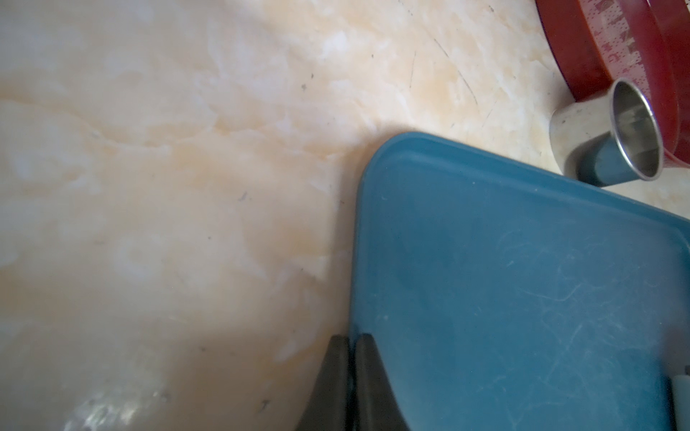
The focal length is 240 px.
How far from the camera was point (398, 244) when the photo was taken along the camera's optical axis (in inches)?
4.52

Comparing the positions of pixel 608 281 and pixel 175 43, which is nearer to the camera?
pixel 175 43

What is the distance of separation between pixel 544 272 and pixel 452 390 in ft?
0.296

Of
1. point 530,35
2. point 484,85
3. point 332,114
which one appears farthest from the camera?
point 530,35

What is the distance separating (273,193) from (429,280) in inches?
3.19

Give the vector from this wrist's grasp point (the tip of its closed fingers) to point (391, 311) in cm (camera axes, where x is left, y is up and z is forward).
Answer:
(-1.9, 1.0, 1.1)

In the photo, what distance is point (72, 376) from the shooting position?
0.223ft

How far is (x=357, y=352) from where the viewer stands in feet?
0.269

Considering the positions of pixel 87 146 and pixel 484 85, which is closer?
pixel 87 146

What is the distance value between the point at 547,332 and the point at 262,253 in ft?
0.529

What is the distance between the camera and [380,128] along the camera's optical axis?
0.406ft

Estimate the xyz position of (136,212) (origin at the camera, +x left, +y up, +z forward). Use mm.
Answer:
(70, 0, 80)

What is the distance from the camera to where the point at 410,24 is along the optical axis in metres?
0.144

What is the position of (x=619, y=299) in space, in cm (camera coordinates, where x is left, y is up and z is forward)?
(-19.0, -5.7, 16.9)

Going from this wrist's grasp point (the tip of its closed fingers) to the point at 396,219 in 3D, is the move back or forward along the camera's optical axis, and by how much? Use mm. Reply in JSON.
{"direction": "forward", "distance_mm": 22}

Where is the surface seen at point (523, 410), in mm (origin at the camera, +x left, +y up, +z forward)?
(-88, -93, 121)

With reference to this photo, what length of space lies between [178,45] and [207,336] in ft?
0.333

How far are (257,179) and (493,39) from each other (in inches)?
7.70

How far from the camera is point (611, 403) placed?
0.145 metres

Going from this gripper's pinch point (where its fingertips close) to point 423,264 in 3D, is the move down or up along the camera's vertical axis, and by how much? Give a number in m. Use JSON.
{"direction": "up", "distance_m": 0.027}

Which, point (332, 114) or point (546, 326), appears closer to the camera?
point (332, 114)

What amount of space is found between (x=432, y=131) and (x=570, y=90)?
0.169 metres

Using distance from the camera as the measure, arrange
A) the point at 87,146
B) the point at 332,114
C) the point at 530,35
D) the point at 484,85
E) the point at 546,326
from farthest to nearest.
the point at 530,35
the point at 484,85
the point at 546,326
the point at 332,114
the point at 87,146

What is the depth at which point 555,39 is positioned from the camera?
201 mm

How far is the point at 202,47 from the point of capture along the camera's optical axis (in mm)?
96

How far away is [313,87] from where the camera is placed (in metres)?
0.112

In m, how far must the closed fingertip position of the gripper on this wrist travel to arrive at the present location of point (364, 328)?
0.010
